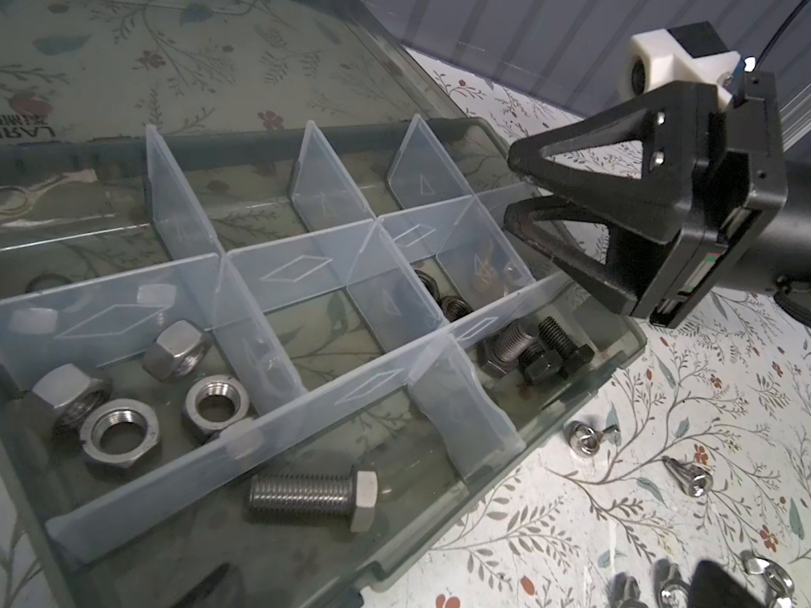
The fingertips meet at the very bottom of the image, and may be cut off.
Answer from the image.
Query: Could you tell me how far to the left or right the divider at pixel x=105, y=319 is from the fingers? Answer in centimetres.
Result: 12.8cm to the left
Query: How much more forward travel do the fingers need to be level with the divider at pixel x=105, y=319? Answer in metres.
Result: approximately 0.082m
